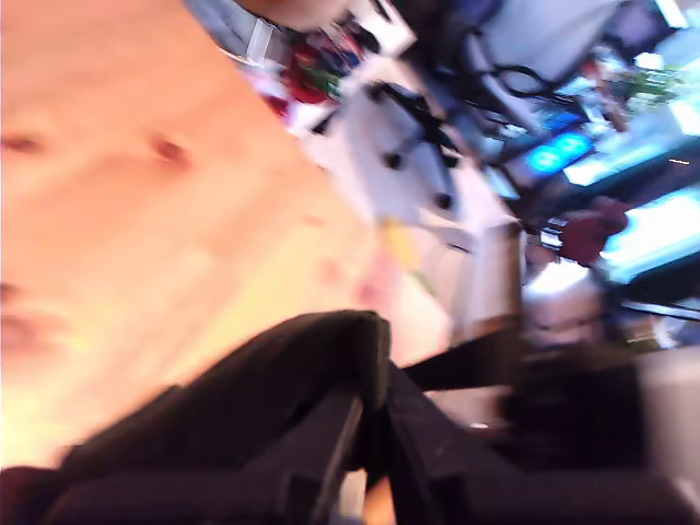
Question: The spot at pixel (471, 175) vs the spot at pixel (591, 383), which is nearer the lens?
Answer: The spot at pixel (591, 383).

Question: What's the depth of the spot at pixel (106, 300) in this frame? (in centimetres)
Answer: 32.9 cm.

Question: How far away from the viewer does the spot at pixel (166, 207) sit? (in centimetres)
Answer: 39.3 cm.

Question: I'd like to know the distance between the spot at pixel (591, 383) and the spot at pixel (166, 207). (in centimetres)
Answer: 32.7 cm.

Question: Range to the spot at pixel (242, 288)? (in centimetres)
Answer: 41.4 cm.

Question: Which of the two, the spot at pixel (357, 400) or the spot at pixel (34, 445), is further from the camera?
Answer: The spot at pixel (34, 445).

